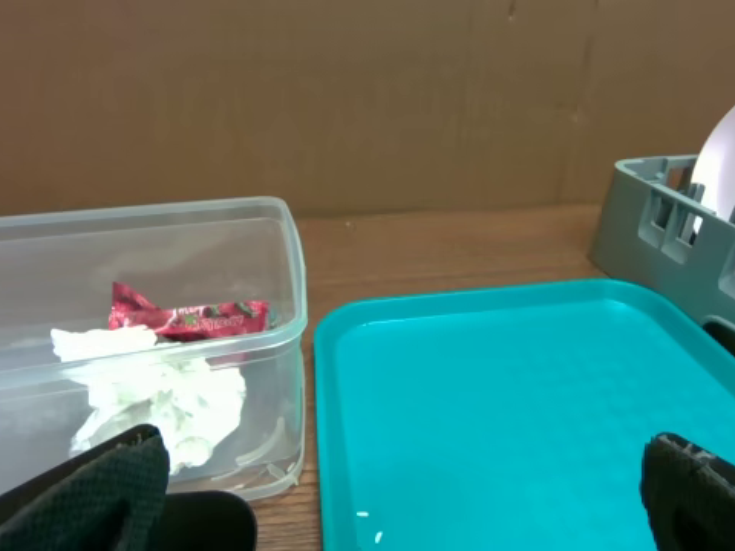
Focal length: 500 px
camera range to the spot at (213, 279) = 15.8 in
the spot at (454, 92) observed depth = 22.0 in
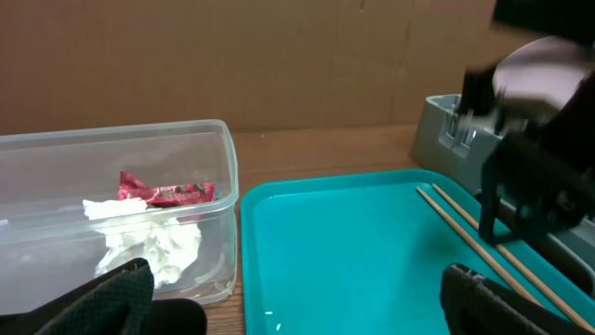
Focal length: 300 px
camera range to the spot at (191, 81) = 21.7 in
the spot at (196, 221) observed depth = 9.0 in
